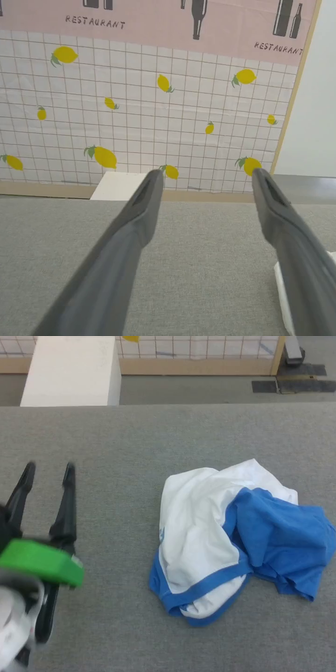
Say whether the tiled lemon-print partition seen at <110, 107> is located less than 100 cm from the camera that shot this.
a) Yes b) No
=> a
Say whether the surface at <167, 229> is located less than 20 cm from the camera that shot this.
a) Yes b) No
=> b
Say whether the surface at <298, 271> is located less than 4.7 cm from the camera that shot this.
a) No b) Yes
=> a
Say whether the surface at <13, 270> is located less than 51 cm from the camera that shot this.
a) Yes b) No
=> a
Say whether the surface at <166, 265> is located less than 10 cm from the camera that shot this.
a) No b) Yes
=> a
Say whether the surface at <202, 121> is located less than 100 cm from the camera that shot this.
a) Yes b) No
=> a
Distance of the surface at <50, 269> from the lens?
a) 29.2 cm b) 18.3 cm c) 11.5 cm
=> a
